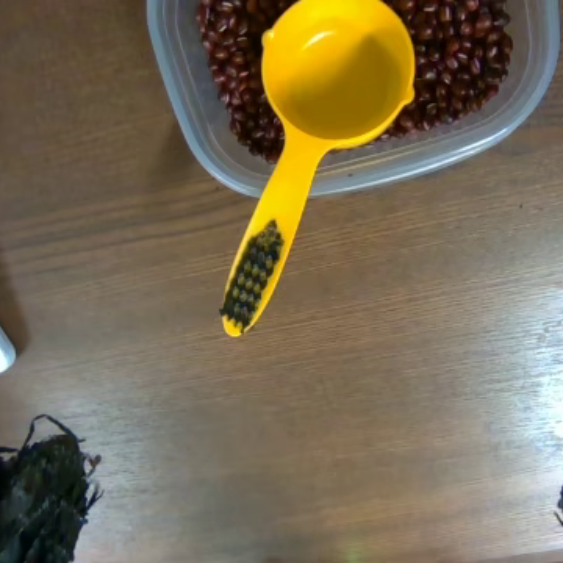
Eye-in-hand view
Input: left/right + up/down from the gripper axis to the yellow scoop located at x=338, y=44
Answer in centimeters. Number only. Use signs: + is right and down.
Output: [0.2, -7.3]
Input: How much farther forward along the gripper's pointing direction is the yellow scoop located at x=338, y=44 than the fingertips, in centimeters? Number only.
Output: 17.0
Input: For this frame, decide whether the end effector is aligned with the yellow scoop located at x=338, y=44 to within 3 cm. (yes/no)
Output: no
